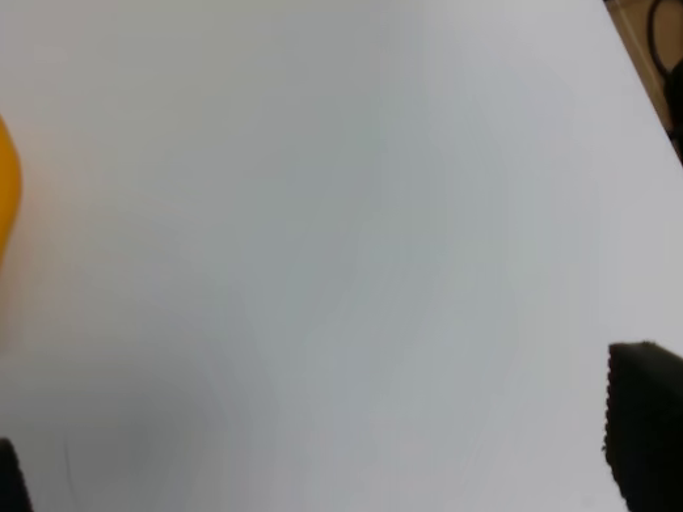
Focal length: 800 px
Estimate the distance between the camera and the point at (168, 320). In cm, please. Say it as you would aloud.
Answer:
thirty-eight centimetres
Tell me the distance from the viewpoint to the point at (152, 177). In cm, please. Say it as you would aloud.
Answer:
forty centimetres
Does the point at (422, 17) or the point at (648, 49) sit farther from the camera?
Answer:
the point at (648, 49)
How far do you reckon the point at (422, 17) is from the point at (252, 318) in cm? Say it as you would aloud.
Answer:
twenty centimetres
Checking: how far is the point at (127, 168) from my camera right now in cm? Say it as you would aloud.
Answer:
forty-one centimetres
